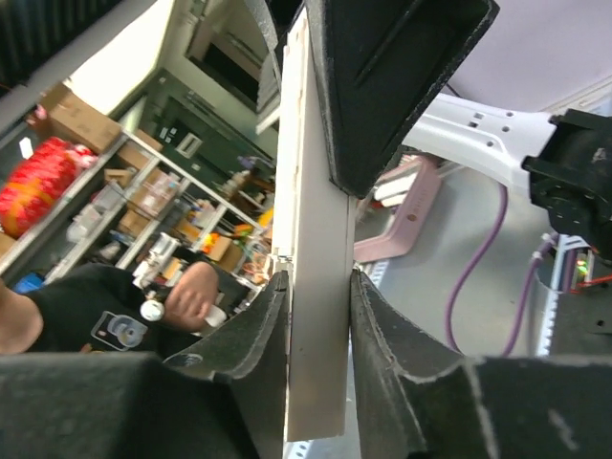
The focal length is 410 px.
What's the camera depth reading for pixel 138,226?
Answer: 3.457 m
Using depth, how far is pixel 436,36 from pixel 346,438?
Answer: 0.554 m
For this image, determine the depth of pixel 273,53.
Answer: 0.177 m
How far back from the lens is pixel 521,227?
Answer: 0.531 m
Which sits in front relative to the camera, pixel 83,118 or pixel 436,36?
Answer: pixel 436,36
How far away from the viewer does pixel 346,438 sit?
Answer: 0.567 m
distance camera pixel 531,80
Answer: 0.622 m
